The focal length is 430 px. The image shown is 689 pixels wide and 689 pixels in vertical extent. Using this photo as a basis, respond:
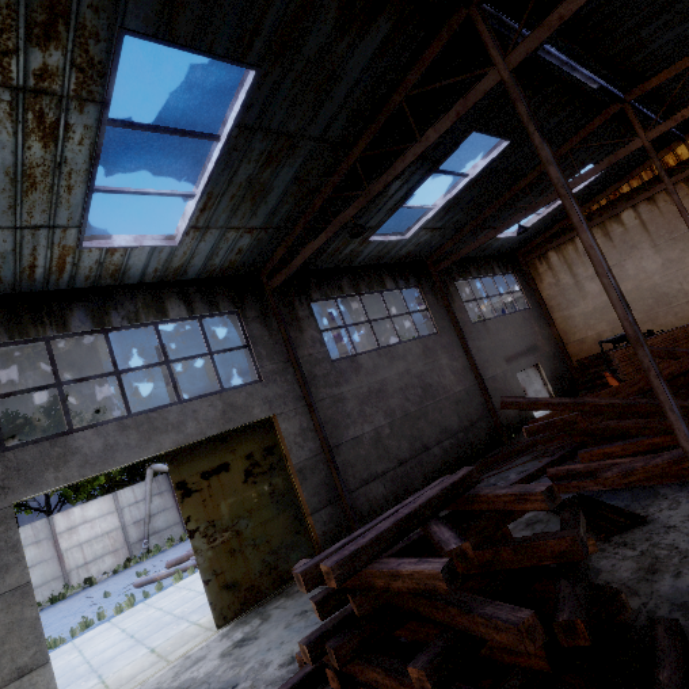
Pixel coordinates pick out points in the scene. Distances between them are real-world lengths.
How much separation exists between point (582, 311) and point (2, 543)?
75.9 feet

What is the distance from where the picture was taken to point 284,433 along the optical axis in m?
11.3

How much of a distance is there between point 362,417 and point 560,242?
1506 cm

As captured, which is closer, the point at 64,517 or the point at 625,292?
the point at 625,292

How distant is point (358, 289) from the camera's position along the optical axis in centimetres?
1492

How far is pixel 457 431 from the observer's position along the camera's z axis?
1546 centimetres

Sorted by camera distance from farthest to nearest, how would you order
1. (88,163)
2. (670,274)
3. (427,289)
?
1. (670,274)
2. (427,289)
3. (88,163)

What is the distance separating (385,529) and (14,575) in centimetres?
671

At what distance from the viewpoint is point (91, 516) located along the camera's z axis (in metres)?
22.3

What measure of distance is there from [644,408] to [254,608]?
9.18m

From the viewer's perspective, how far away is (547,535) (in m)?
4.93

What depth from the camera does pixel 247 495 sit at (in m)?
10.4

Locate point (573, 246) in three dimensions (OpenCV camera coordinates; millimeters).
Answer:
(11186, -4818, 21312)

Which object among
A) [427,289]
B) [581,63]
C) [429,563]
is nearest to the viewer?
[429,563]

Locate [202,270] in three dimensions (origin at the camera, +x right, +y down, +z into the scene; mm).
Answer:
(-3652, -1901, 11128)

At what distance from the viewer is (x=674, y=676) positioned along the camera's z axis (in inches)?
148

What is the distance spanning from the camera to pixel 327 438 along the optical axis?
11.8 metres

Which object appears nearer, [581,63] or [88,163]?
[88,163]

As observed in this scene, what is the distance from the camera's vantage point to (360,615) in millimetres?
4868

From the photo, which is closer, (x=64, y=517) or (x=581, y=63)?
(x=581, y=63)

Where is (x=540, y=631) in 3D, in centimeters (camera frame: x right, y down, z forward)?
(162, 237, 361)

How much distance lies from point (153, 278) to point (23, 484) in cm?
506

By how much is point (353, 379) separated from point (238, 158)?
7384 mm
